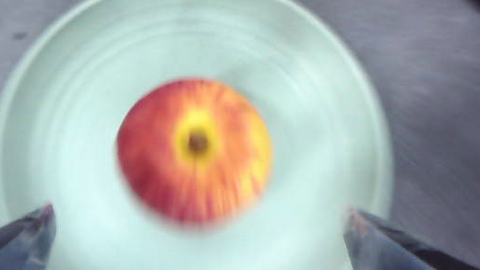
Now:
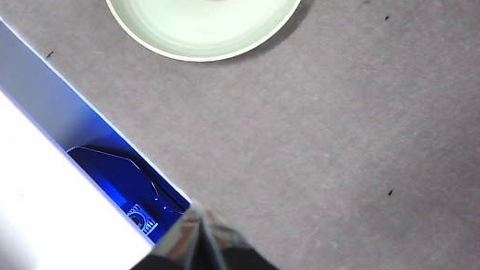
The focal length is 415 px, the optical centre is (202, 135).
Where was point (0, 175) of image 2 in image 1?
out of view
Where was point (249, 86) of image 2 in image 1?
out of view
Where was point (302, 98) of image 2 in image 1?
out of view
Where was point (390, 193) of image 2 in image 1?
out of view
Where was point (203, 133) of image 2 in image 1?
out of view
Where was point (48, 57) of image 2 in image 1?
out of view
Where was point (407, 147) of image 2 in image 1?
out of view
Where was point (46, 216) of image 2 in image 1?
out of view
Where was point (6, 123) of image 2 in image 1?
out of view
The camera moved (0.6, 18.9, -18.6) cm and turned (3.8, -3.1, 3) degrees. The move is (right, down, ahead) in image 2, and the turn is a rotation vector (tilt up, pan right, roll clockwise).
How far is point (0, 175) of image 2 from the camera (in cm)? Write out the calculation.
Same point in image 1: out of view, so can't triangulate
Depth ≈ 39.4 cm
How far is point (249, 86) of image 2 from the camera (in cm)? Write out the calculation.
Same point in image 1: out of view, so can't triangulate
Depth ≈ 39.8 cm
